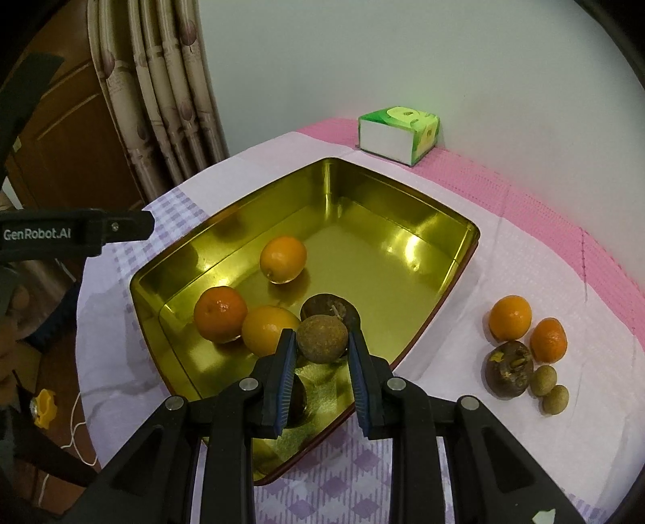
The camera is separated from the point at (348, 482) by 10.9 cm.
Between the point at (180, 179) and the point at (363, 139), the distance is 88.2 cm.
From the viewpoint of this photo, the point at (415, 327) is 17.4 cm away.
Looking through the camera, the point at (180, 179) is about 89.0 cm away.
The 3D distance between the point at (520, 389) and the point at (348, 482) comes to 12.9 cm.
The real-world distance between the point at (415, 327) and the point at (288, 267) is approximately 10.5 cm.
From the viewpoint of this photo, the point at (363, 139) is 34.7 cm away.
